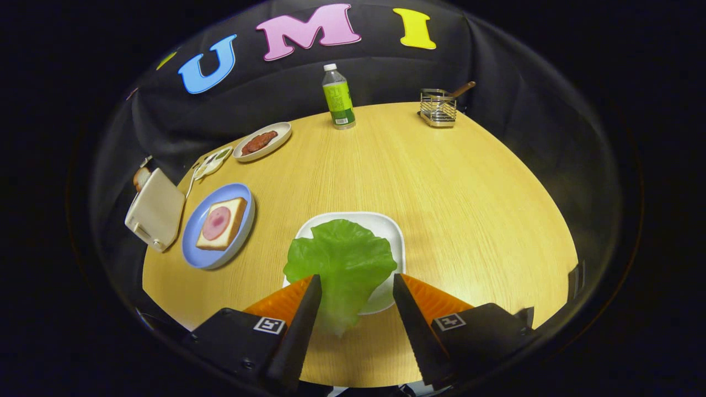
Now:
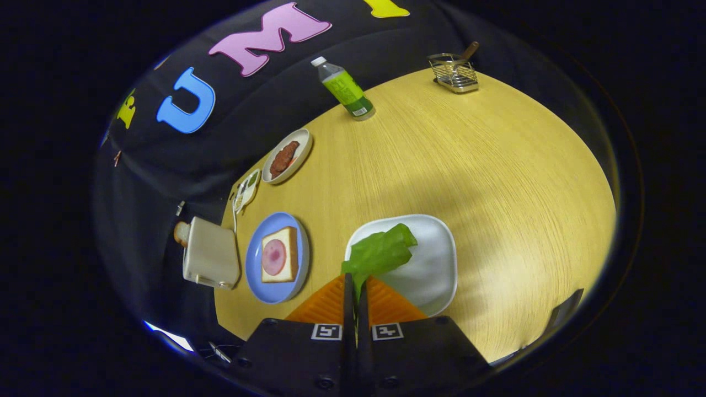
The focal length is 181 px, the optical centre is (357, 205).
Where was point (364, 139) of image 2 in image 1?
[336, 144]
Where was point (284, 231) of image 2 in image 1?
[235, 201]
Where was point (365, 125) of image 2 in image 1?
[341, 134]
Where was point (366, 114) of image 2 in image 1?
[346, 125]
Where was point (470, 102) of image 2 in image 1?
[440, 136]
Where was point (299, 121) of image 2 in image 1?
[286, 115]
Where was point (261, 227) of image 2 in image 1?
[215, 194]
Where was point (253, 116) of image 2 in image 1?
[251, 97]
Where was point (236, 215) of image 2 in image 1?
[193, 182]
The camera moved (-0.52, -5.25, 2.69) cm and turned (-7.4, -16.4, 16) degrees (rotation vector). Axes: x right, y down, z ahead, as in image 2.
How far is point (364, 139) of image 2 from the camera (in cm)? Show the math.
Match in image 1: (336, 144)
Lens distortion: too large to triangulate
Depth by eye ≈ 36.4 cm
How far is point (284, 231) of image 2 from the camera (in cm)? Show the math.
Match in image 1: (235, 201)
Lens distortion: too large to triangulate
Depth by eye ≈ 32.2 cm
